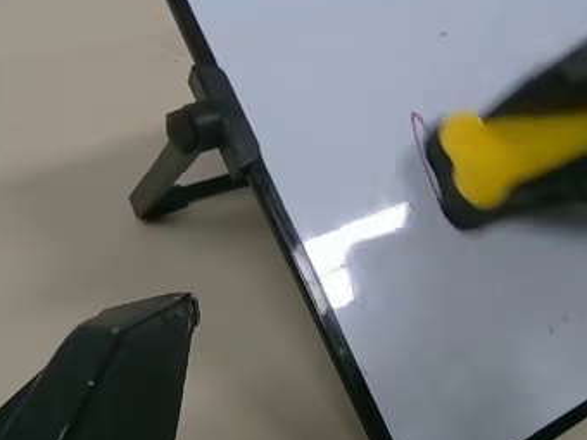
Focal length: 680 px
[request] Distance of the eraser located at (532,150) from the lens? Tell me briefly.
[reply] Somewhere near 19.9 cm.
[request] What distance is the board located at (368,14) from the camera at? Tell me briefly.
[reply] 22.8 cm, roughly.
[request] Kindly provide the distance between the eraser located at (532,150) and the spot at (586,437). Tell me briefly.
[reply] About 9.0 cm, straight-line.
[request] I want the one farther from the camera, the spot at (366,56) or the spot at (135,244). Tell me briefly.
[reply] The spot at (135,244) is farther.
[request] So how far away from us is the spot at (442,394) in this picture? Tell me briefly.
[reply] I'd say 18.9 cm.
